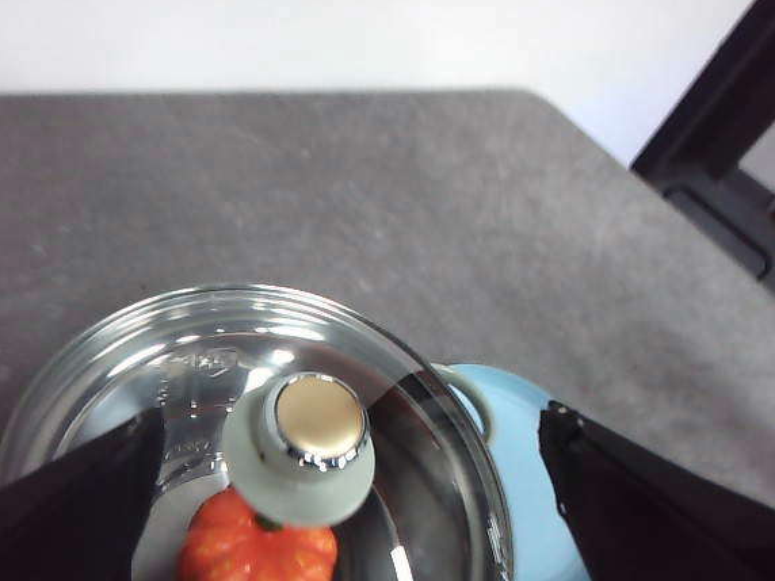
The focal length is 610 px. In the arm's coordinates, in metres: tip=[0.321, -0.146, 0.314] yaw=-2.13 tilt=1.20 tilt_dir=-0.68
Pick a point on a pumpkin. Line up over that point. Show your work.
Pumpkin: at (256, 570)
Going straight down, the gripper lands: below the picture
Gap right in the picture: about 0.009 m
Gap up in the picture: about 0.049 m
Picture right, in the arm's axes = (cos(yaw), sin(yaw)) = (cos(-2.13), sin(-2.13)) = (-0.531, -0.848)
Picture up, in the arm's axes = (-sin(yaw), cos(yaw)) = (0.848, -0.531)
Move = gap right * picture right + gap up * picture up = 0.009 * (-0.531, -0.848) + 0.049 * (0.848, -0.531) = (0.037, -0.034) m
Goal = tip + move = (0.321, -0.146) + (0.037, -0.034) = (0.358, -0.180) m
Length of the move = sqrt(0.037^2 + (-0.034)^2) = 0.050 m
Lined up already (within 0.02 m)? 0.050 >= 0.02, so no
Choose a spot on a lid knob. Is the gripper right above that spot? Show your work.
Lid knob: at (305, 442)
Going straight down, the gripper lands: below the picture
Gap right in the picture: about 0.011 m
Gap up in the picture: about 0.066 m
Picture right, in the arm's axes = (cos(yaw), sin(yaw)) = (cos(-2.13), sin(-2.13)) = (-0.531, -0.848)
Picture up, in the arm's axes = (-sin(yaw), cos(yaw)) = (0.848, -0.531)
Move = gap right * picture right + gap up * picture up = 0.011 * (-0.531, -0.848) + 0.066 * (0.848, -0.531) = (0.050, -0.044) m
Goal = tip + move = (0.321, -0.146) + (0.050, -0.044) = (0.371, -0.190) m
Length of the move = sqrt(0.050^2 + (-0.044)^2) = 0.067 m
Lined up (within 0.02 m)? 0.067 >= 0.02, so no
